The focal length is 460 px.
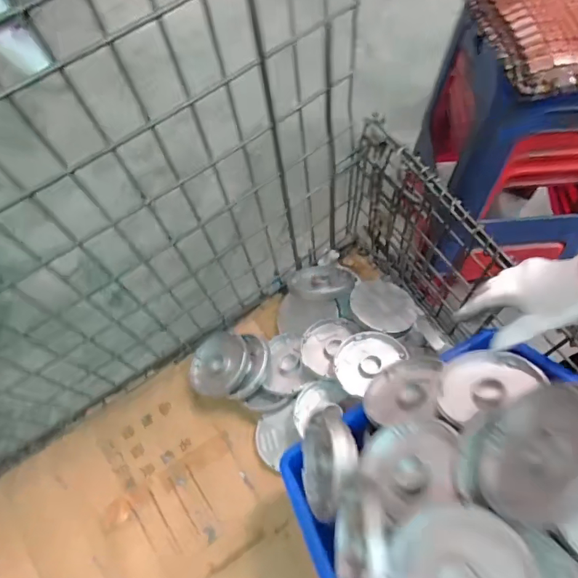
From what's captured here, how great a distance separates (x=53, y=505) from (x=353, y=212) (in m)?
0.82

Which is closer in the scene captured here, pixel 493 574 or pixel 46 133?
pixel 493 574

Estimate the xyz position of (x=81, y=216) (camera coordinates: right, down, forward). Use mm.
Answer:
(-242, -83, 565)

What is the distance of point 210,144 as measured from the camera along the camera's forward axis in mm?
600

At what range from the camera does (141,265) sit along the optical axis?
69.4cm

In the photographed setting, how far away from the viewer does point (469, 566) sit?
1.248ft

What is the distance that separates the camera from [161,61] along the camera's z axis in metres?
0.48

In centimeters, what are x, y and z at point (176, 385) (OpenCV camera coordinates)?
(-23.9, 20.8, 98.5)

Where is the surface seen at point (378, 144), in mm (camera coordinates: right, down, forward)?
(149, -234, 756)

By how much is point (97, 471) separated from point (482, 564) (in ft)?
2.49

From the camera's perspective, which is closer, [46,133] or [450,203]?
[46,133]

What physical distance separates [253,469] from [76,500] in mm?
340

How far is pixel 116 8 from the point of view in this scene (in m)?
0.42

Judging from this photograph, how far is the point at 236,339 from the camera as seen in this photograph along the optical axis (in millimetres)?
923

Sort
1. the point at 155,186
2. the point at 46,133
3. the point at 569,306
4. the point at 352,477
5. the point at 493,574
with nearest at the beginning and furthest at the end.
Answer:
1. the point at 493,574
2. the point at 569,306
3. the point at 46,133
4. the point at 352,477
5. the point at 155,186

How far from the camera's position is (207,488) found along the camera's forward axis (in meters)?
0.89

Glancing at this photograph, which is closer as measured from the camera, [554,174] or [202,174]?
[202,174]

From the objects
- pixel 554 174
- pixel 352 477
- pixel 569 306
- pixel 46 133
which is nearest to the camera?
pixel 569 306

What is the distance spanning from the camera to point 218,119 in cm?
57.9

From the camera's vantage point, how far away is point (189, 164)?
60.0 cm

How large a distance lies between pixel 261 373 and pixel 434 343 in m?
0.34

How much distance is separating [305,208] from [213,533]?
0.66 meters

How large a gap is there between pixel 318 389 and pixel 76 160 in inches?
21.60
